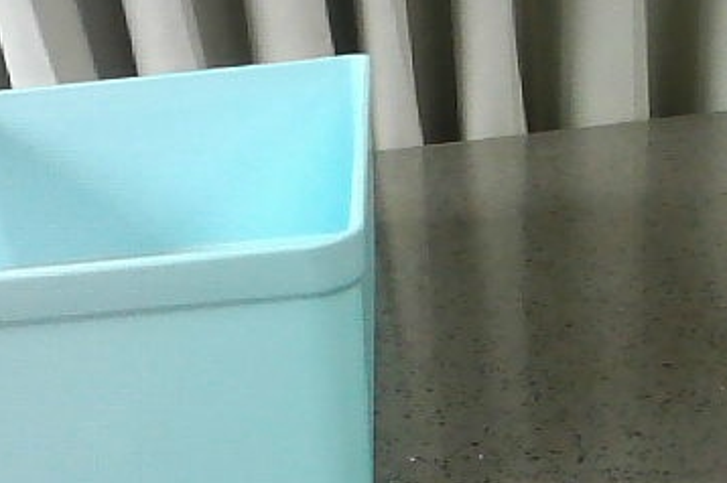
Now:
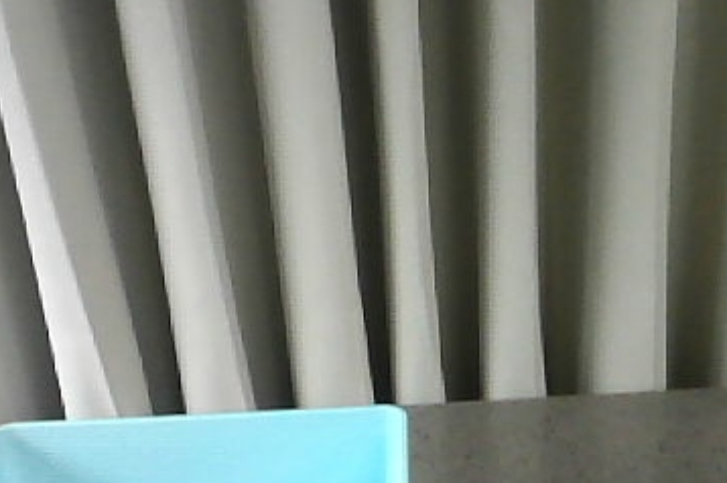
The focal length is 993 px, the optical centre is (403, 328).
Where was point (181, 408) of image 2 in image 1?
hidden
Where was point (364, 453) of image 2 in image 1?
[331, 108]
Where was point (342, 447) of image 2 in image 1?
[306, 104]
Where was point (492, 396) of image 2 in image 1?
[471, 136]
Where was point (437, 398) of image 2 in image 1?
[415, 140]
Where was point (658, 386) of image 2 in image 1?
[641, 116]
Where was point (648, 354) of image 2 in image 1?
[629, 83]
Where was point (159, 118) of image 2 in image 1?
out of view
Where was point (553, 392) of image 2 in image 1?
[533, 130]
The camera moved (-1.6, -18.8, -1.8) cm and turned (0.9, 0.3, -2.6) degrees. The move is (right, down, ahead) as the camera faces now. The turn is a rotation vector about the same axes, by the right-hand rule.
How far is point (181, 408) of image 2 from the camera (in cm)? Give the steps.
In image 1: hidden, so can't triangulate
Estimated depth ≈ 82.4 cm
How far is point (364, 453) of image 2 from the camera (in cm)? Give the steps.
In image 1: (331, 108)
Lens distortion: small
Without the rotation = (331, 108) rotated by (-0.9, -0.3, 2.6) degrees = (336, 121)
Parallax in y = 121 - 453 = -332 px
Pixels from centre = 121 - 328 = -207 px
Depth = (focal length * move down - pixels from centre * move ahead) / parallax = (993 * (-18.8) - (-207) * (-1.8)) / (-332) = (-18668.4 - 372.6) / (-332) = -19041 / (-332) = 57.4 cm
